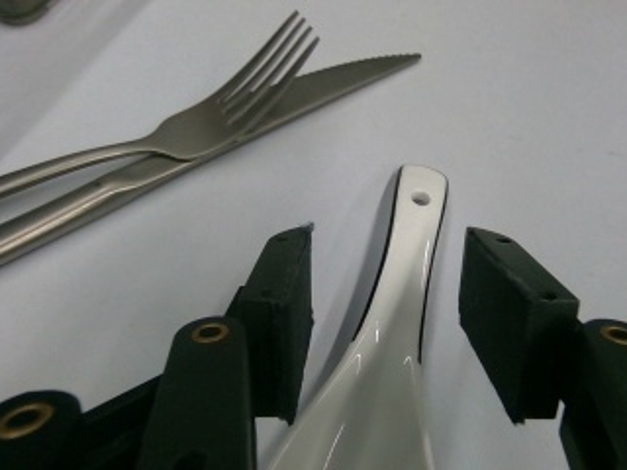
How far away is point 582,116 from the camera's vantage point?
0.159 meters

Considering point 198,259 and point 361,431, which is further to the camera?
point 198,259

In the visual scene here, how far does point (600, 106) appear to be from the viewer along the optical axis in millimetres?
161

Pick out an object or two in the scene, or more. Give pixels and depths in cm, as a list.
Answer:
- white ceramic spoon (408, 273): 12.5 cm
- metal fork (192, 124): 14.8 cm
- knife (328, 81): 16.2 cm

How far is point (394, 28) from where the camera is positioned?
0.586ft

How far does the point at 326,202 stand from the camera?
0.139 meters

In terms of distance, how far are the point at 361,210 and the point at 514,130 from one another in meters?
0.070

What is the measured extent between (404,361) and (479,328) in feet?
0.111

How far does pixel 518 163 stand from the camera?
0.148m

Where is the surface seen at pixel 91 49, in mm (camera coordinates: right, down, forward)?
(-85, -71, 169)

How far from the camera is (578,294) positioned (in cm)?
12.6

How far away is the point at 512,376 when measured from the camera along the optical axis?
7.2 centimetres

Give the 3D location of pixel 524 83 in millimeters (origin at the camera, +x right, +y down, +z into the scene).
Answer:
(86, -62, 166)

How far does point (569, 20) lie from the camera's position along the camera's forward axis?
185 millimetres

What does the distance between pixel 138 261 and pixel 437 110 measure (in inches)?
4.60

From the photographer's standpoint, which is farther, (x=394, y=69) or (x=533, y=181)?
(x=394, y=69)

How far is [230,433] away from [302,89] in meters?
0.135

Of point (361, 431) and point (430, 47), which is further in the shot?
point (430, 47)
